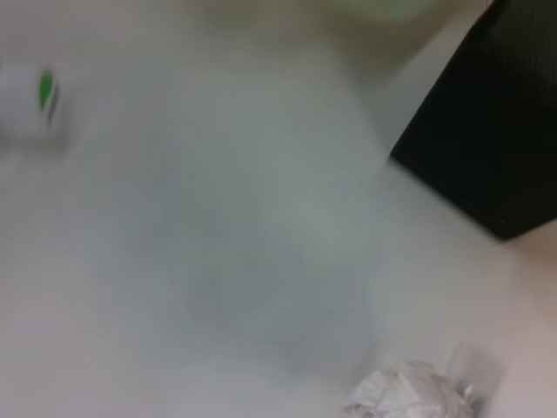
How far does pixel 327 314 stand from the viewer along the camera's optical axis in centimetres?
25.6

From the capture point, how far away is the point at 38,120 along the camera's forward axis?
0.242 meters

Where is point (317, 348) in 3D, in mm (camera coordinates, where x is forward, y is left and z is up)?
(252, -16, -66)

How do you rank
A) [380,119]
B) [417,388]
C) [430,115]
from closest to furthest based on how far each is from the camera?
[430,115] < [417,388] < [380,119]

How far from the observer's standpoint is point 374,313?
257 millimetres

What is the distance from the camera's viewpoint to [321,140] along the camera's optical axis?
0.912 feet

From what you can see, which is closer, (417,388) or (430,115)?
(430,115)

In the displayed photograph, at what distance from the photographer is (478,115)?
18.9cm

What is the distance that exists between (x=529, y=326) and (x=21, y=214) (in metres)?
0.255

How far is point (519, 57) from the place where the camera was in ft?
0.524

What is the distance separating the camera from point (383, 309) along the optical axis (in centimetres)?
25.7

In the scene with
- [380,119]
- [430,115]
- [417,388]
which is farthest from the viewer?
[380,119]

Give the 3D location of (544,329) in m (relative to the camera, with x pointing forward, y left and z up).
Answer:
(0.257, -0.125, -0.058)

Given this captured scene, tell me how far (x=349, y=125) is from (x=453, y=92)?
9.6 centimetres

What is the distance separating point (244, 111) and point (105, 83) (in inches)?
2.97

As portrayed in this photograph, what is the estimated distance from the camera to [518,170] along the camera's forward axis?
0.201 m

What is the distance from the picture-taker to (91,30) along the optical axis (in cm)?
29.0

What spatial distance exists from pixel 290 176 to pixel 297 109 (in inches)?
1.49

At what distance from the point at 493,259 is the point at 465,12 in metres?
0.139

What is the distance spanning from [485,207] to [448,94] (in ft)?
0.237

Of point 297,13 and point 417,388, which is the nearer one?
point 417,388

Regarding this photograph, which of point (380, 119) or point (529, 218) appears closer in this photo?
point (529, 218)

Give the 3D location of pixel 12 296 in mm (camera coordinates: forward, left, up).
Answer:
(254, 130, -41)
